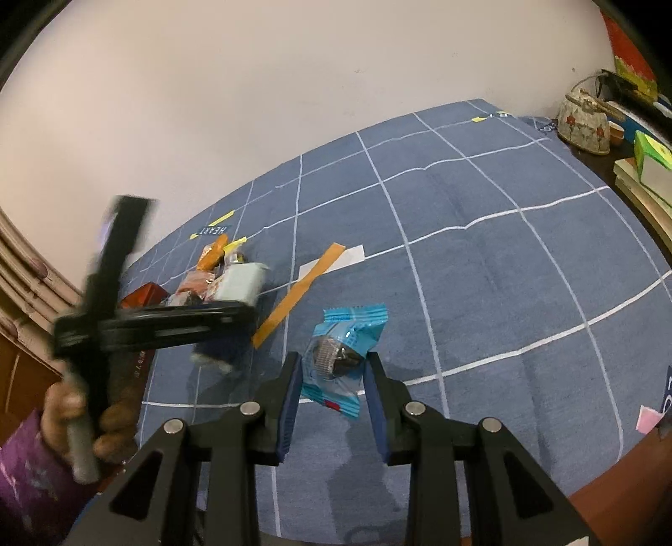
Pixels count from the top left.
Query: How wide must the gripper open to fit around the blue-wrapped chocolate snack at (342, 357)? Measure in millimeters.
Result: 27 mm
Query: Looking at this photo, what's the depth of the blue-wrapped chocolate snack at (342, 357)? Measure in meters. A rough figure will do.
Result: 0.11 m
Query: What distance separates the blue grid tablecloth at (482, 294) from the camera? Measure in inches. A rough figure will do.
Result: 7 in
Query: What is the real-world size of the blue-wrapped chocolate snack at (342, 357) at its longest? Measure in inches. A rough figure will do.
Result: 2 in
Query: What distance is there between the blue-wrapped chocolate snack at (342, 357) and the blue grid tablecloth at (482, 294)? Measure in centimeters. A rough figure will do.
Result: 13 cm
